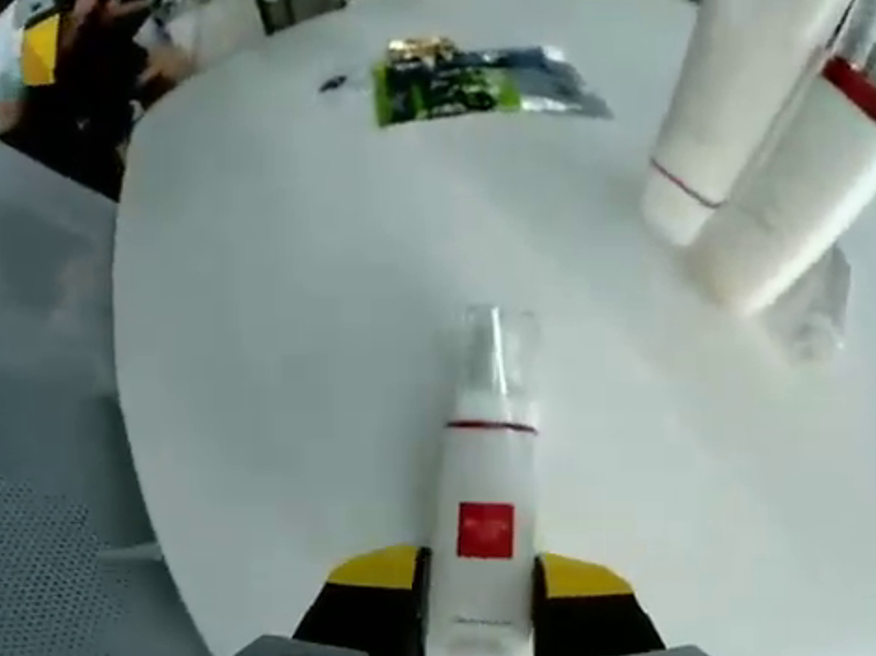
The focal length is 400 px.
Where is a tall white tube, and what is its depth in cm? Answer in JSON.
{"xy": [483, 537], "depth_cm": 9.5}
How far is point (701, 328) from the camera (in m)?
0.156
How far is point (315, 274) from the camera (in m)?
0.163
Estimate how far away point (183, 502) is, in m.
0.122
